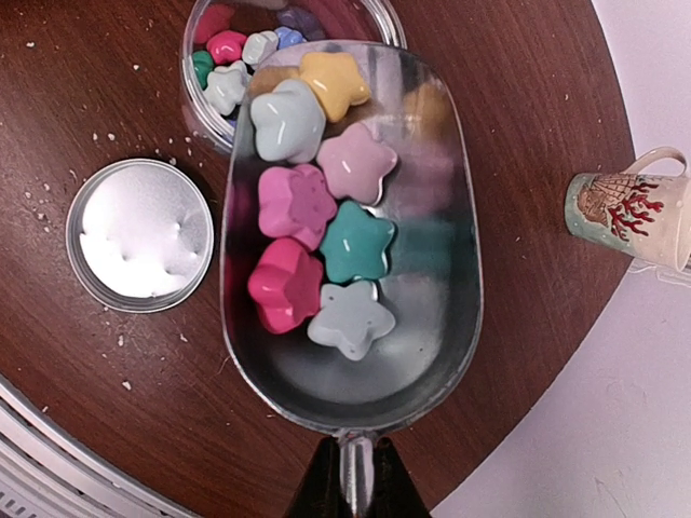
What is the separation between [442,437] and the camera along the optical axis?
0.348 metres

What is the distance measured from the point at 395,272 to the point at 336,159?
0.037 metres

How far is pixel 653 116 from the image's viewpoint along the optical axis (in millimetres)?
379

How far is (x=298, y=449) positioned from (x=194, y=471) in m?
0.086

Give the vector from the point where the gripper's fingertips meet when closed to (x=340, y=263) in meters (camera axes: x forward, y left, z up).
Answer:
(0.010, 0.005, 0.052)

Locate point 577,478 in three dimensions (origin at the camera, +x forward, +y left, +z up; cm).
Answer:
(35.8, -29.9, -29.4)

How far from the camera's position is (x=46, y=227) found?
0.158 metres

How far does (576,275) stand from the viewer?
398 millimetres

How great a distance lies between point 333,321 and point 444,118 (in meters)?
0.066

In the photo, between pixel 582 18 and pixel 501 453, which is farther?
pixel 501 453

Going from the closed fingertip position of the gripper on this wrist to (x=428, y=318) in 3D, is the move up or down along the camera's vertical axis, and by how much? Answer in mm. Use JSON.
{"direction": "up", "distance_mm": 38}

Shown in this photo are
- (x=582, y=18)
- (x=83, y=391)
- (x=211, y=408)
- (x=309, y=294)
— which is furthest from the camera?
(x=582, y=18)

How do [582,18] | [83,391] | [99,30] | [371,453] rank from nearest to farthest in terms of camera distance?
[371,453] < [99,30] < [83,391] < [582,18]

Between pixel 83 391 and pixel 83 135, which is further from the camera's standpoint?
pixel 83 391

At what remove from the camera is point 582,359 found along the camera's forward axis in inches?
19.14

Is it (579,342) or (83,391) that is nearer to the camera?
(83,391)

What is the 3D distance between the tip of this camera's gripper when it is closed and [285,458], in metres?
0.212

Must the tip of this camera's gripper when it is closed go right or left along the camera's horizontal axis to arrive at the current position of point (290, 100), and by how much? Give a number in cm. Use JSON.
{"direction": "left", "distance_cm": 1.9}

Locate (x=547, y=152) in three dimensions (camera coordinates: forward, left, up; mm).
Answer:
(325, -200, 105)

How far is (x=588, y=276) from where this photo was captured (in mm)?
417

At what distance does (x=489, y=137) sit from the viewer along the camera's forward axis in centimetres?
28.4

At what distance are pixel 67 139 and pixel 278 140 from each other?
0.504 feet

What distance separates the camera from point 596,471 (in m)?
0.350

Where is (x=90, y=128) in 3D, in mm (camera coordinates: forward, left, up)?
(159, 145, 71)

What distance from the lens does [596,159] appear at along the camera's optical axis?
374mm

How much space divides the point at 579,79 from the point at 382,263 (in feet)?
1.313

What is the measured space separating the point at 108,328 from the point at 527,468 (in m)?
0.515
